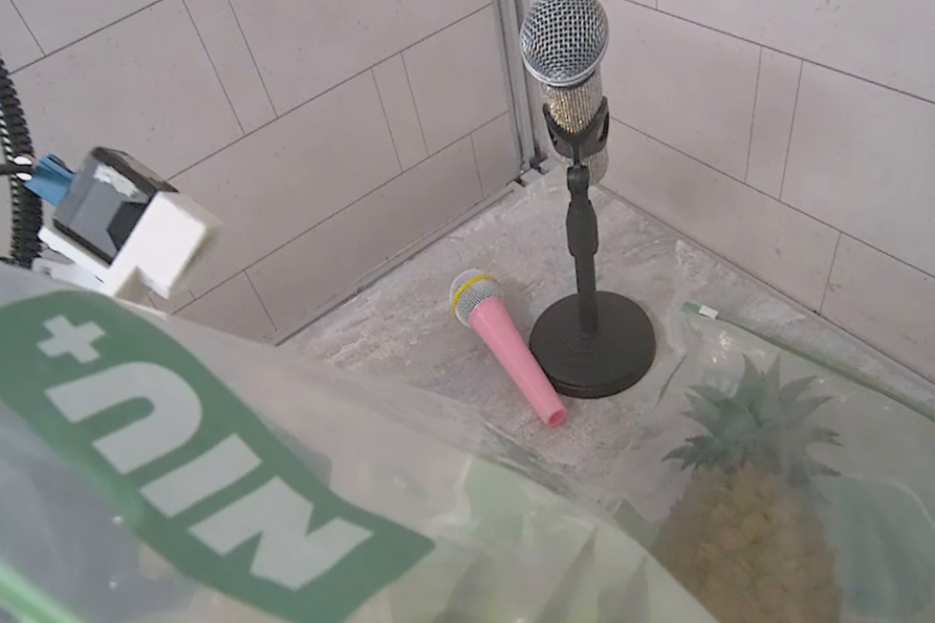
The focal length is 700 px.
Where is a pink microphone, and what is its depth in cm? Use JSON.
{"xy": [504, 347], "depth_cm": 64.3}
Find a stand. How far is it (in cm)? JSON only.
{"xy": [582, 232], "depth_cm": 55.6}
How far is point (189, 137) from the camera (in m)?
0.68
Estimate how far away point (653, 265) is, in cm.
71.7
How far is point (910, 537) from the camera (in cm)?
49.3
